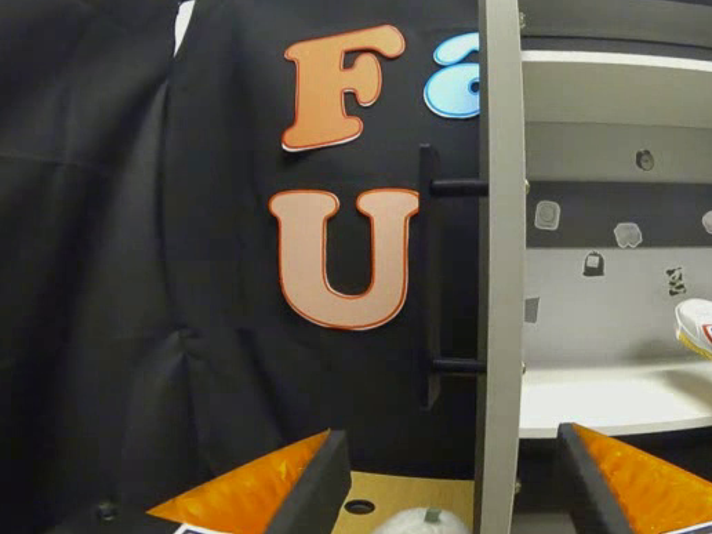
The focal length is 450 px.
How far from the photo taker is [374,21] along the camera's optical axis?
914 millimetres

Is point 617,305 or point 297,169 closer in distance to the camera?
point 617,305

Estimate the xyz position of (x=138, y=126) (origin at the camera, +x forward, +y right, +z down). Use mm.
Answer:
(1020, -598, -395)

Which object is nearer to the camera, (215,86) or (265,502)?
(265,502)

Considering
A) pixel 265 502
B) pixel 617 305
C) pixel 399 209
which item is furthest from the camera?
pixel 399 209

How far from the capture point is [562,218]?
69.8cm

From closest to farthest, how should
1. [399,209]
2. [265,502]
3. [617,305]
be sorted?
[265,502], [617,305], [399,209]

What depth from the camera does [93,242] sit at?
0.916 meters

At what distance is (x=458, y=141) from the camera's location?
868 mm

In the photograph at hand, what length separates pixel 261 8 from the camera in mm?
999

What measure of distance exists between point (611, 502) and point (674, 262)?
0.744m

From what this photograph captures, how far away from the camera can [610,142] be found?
658mm

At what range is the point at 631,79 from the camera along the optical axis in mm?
426

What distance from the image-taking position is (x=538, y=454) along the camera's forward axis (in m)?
0.602

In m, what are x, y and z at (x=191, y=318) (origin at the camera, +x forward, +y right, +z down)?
(1.065, -0.423, 0.150)

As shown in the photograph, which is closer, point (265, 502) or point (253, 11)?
point (265, 502)

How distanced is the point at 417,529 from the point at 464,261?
1.733ft

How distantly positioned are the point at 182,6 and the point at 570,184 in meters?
1.270

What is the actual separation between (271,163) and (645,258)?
2.711 feet

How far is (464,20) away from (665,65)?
2.082 ft

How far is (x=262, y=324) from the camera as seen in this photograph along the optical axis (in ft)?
3.376

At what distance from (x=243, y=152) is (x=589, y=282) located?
2.728 feet

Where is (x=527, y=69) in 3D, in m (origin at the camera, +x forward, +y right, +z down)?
(0.453, 0.198, -0.271)
